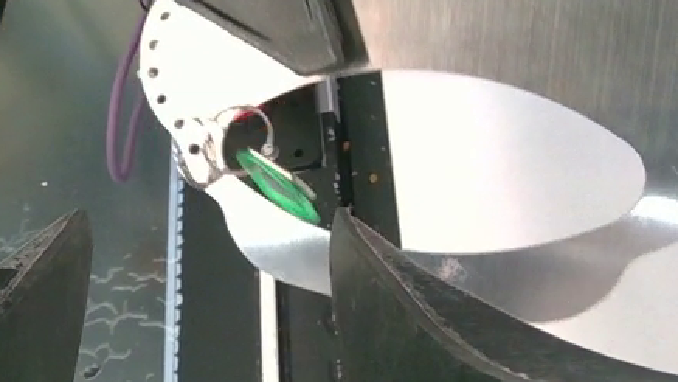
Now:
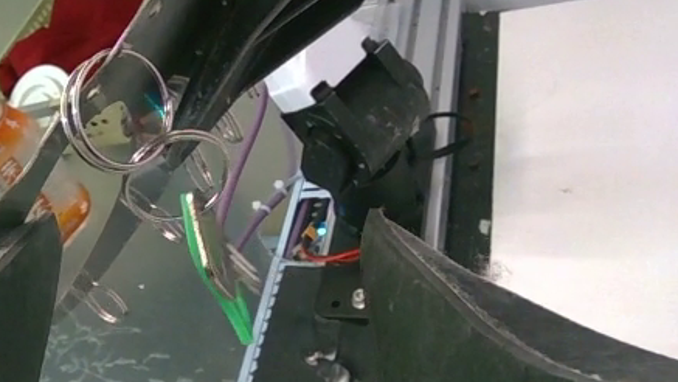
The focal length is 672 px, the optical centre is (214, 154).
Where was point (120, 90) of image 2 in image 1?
moved
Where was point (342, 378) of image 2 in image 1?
hidden
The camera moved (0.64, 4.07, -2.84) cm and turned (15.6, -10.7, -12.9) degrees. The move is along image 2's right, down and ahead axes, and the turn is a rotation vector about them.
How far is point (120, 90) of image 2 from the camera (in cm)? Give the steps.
In image 1: it moved, so can't triangulate
Estimated depth ≈ 12.8 cm
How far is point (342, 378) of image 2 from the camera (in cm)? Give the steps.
In image 1: hidden, so can't triangulate
Estimated depth ≈ 44.7 cm
